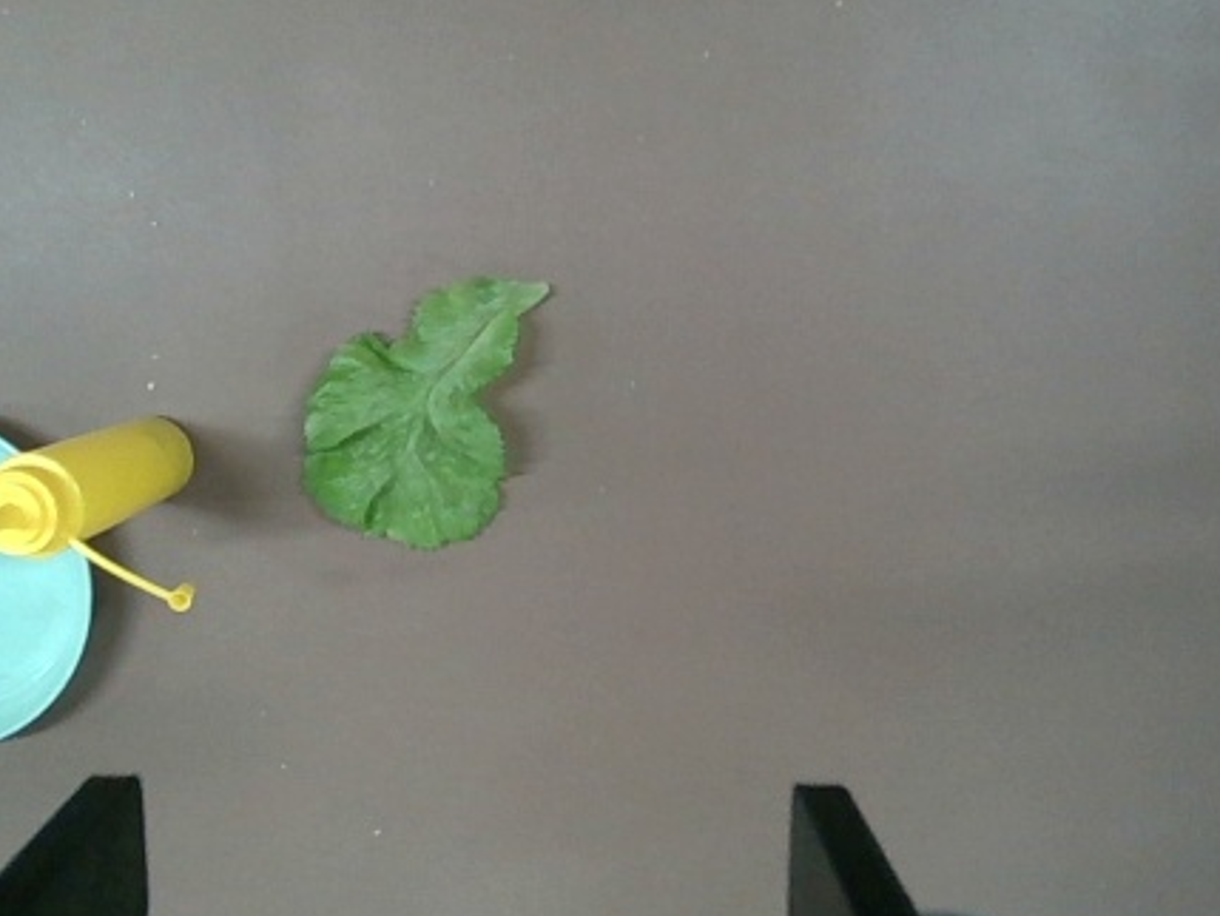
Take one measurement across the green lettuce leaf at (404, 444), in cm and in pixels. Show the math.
Actual size ≈ 14.1 cm
Opposite edges: (384, 537), (441, 287)
Size in pixels = √((441 − 384)² + (537 − 287)²) = 256 px
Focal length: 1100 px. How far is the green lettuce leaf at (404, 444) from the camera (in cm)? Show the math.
Distance = focal length × actual size ÷ size in pixels = 1100 × 14.1 ÷ 256 = 60.6 cm
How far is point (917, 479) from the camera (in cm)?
59.8
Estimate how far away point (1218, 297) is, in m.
0.577
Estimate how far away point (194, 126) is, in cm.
59.6
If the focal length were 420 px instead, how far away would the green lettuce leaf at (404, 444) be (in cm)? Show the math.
Distance = focal length × actual size ÷ size in pixels = 420 × 14.1 ÷ 256 = 23.1 cm
